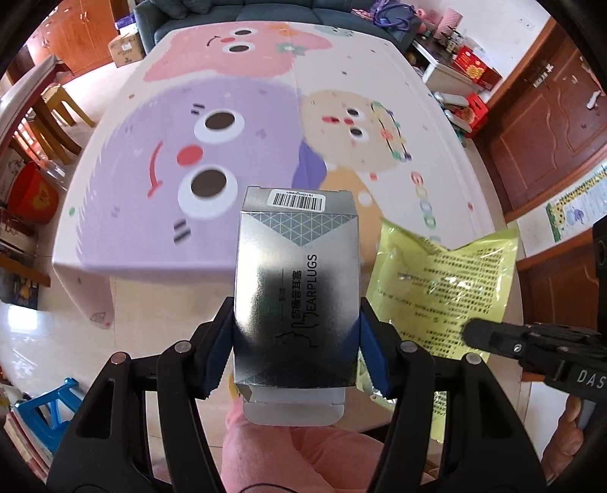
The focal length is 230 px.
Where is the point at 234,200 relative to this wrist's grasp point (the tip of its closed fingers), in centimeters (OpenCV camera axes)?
(-6.8, -7.6, 10.6)

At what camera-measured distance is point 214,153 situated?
25.4 cm

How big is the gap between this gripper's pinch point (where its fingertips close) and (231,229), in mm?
125

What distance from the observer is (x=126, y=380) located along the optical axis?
0.05 metres

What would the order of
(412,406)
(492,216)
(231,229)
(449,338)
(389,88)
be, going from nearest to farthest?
1. (412,406)
2. (449,338)
3. (231,229)
4. (389,88)
5. (492,216)

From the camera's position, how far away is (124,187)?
0.734 ft

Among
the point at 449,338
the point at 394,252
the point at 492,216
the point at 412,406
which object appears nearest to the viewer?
the point at 412,406

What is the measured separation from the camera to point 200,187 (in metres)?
0.24

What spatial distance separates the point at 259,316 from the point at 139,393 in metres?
0.06

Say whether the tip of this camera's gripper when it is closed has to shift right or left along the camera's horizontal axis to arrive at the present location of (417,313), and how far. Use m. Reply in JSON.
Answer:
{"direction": "right", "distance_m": 0.078}

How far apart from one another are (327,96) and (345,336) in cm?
35.2

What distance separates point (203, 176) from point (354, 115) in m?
0.23

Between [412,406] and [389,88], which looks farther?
[389,88]

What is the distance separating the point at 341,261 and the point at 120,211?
256 mm

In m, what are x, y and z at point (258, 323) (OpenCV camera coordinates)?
(-0.018, 0.037, 0.098)

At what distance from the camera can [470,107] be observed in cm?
139.4

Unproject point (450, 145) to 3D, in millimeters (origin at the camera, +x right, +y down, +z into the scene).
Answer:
(275, -171, 336)

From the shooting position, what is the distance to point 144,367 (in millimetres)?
63

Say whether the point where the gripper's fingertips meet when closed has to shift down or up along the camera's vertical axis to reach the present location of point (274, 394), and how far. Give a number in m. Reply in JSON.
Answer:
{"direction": "down", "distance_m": 0.041}

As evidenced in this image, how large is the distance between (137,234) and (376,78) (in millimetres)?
486

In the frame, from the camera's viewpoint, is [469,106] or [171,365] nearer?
[171,365]

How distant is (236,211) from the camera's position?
233 millimetres

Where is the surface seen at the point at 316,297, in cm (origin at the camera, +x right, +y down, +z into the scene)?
(0.7, 2.6, 10.1)

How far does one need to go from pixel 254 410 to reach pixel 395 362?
0.253 feet

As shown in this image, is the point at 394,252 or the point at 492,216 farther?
the point at 492,216

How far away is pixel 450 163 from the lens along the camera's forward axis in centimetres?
31.6

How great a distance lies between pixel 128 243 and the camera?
20.4 centimetres
